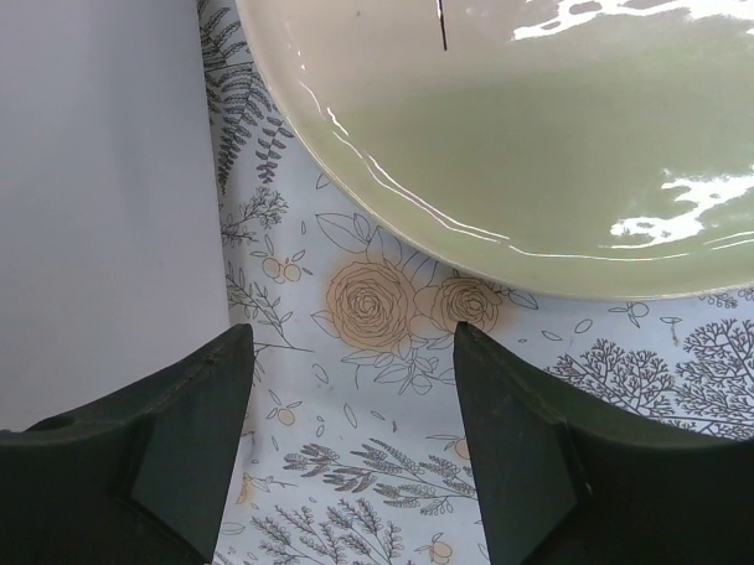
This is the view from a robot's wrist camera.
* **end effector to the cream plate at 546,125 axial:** 3.5 cm.
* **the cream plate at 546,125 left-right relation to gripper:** Right.
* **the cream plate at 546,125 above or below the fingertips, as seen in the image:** Above.
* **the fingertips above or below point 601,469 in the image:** Above.
